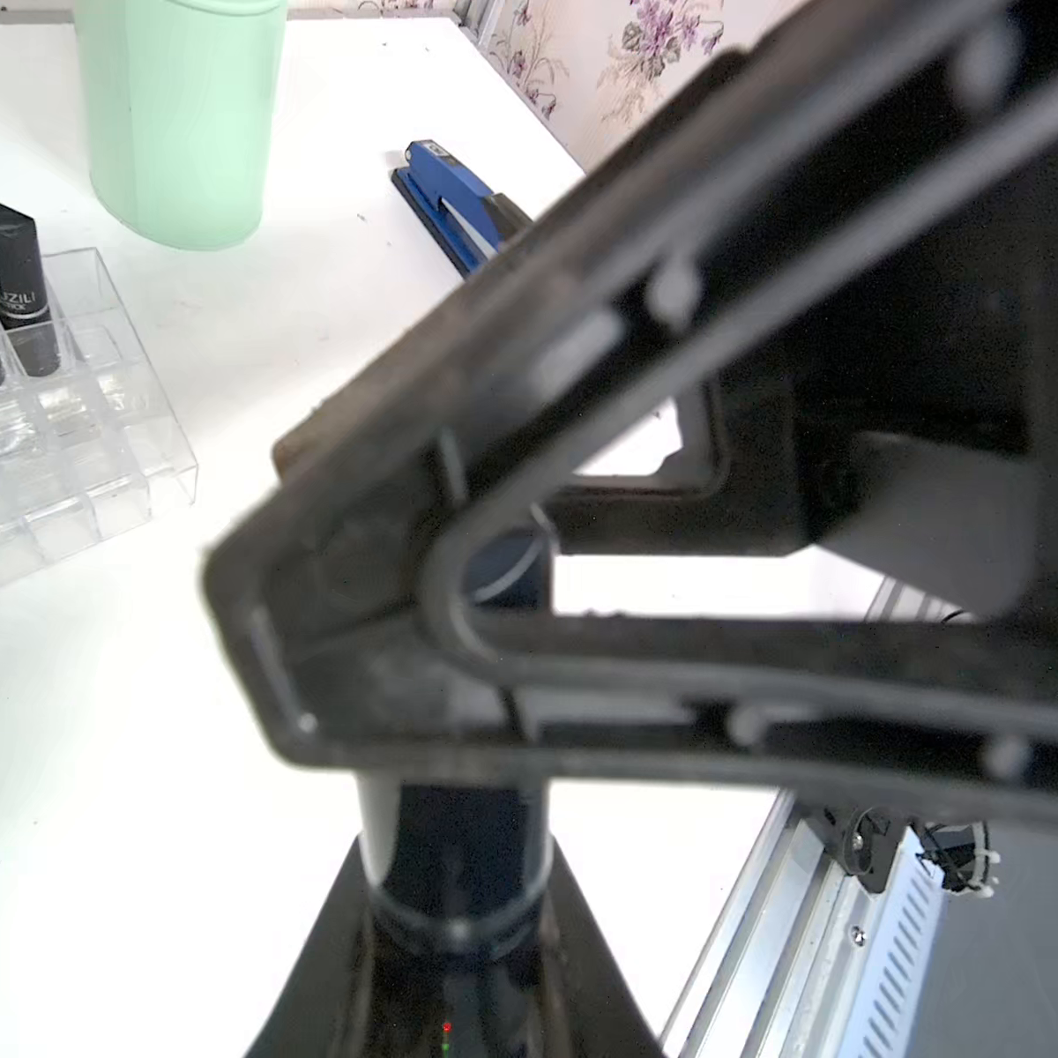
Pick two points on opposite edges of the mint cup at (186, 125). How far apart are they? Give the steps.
Real size ≈ 10.2 cm
Edges: (85, 125), (271, 125)
Size in the image = 271 - 85 = 186 px
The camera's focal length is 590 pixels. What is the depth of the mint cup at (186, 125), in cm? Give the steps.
Depth = focal length × real size / size in the image = 590 × 10.2 / 186 = 32.4 cm
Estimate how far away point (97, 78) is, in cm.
31.2
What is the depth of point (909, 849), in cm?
40.6
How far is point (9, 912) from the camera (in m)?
0.224
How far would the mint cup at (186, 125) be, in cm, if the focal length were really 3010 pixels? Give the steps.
Depth = focal length × real size / size in the image = 3010 × 10.2 / 186 = 165.1 cm
